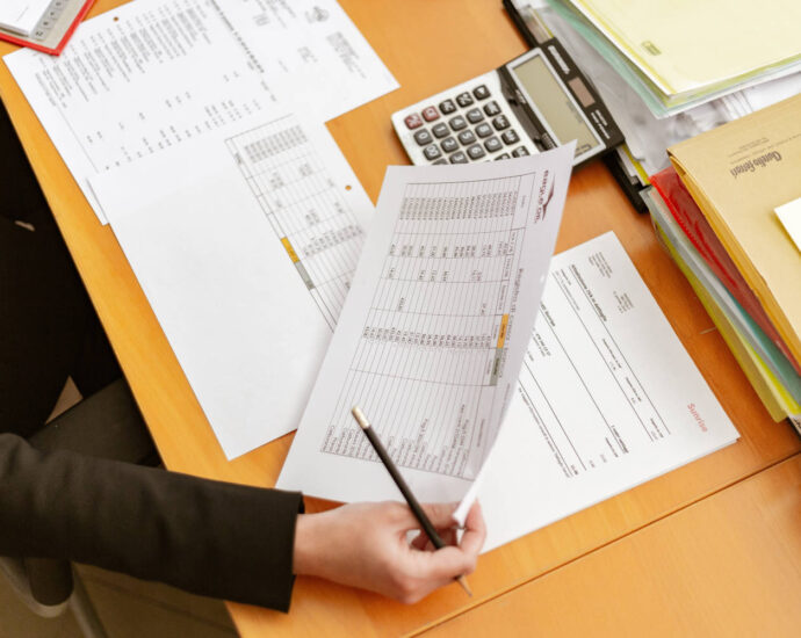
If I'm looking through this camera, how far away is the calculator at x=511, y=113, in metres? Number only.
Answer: 0.808
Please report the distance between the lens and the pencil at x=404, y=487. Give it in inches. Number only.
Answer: 26.3
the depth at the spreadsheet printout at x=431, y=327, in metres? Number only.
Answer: 0.726
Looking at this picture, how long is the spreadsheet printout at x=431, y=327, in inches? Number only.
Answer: 10.9
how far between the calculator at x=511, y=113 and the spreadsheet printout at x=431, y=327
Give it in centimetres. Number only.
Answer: 20.7
